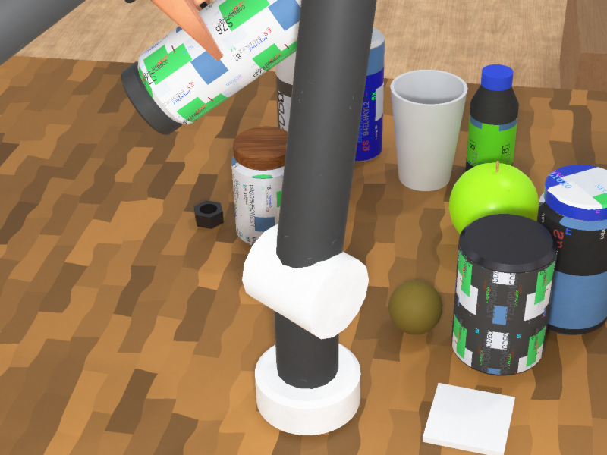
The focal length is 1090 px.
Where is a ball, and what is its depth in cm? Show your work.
Position in the image: (415, 307)
Endpoints: (415, 280), (415, 334)
Size in the image = 334 - 280 = 54 px
True size ≈ 4.3 cm
Depth = focal length × true size / size in the image = 1090 × 4.3 / 54 = 86.8 cm
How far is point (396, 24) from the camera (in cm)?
347.9
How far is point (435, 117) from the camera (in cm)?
102.3
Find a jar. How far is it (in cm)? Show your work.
Position in the image: (578, 247)
Endpoints: (571, 165), (571, 334)
Size in the image = 334 - 165 = 169 px
True size ≈ 13.9 cm
Depth = focal length × true size / size in the image = 1090 × 13.9 / 169 = 89.7 cm
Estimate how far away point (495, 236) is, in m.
0.829
